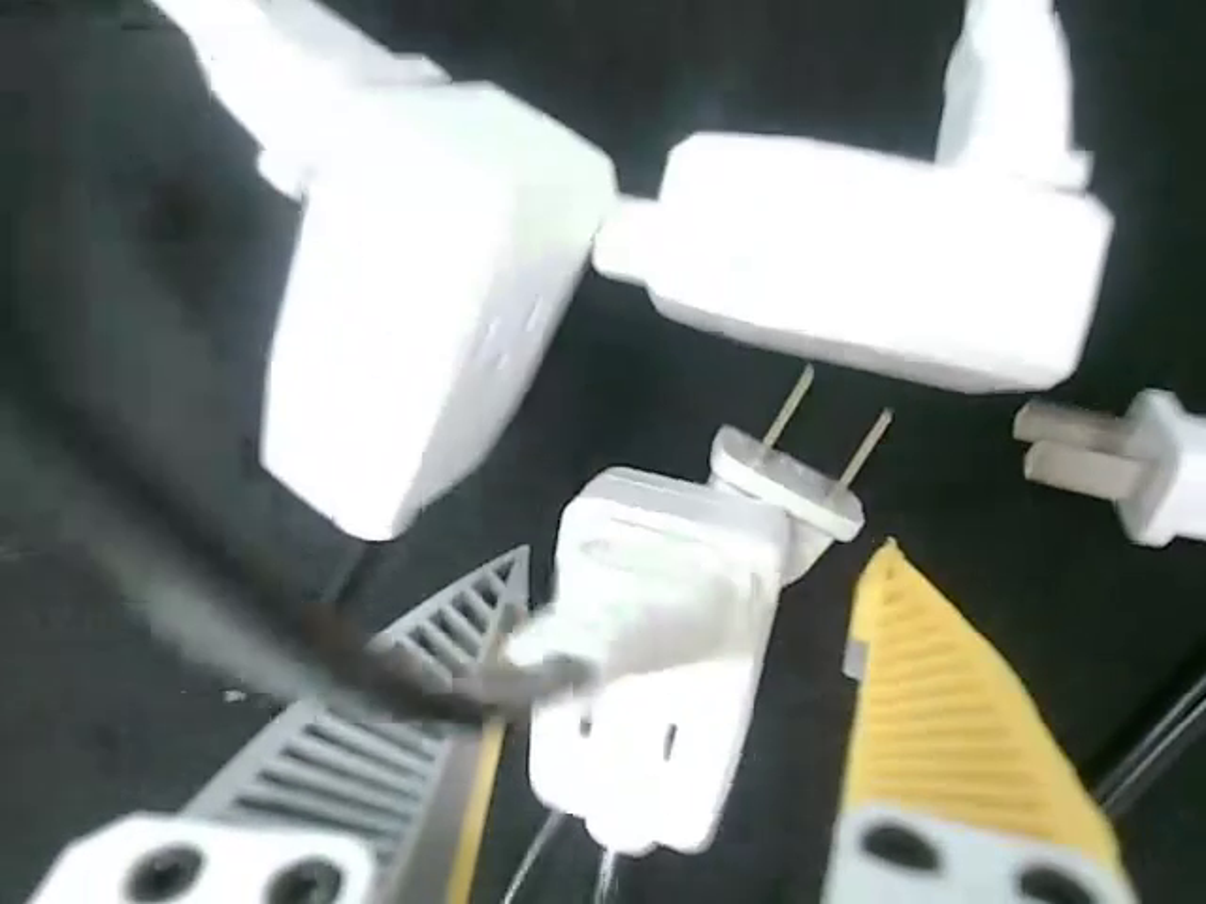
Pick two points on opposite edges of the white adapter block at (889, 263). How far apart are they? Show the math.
Actual size ≈ 5.6 cm
Endpoints: (621, 205), (1093, 307)
Size in pixels = √((1093 − 621)² + (307 − 205)²) = 483 px
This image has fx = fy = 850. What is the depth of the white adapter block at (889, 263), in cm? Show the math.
Distance from the camera = focal length × actual size ÷ size in pixels = 850 × 5.6 ÷ 483 = 9.9 cm
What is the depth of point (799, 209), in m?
0.097
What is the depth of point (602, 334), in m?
0.133
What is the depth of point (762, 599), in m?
0.114
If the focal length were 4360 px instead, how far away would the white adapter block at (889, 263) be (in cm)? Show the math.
Distance from the camera = focal length × actual size ÷ size in pixels = 4360 × 5.6 ÷ 483 = 50.6 cm
